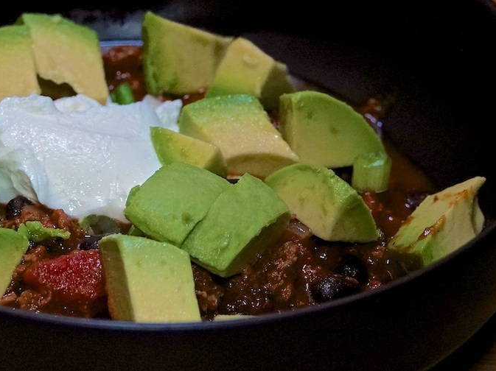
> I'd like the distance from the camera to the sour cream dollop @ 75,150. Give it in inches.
11.8
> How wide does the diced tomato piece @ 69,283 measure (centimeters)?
1.8
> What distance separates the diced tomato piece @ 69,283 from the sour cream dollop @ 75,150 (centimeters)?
5.1
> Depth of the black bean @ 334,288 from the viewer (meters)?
0.268
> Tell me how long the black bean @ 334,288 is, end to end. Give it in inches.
0.4
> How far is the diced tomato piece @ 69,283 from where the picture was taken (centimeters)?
25.7
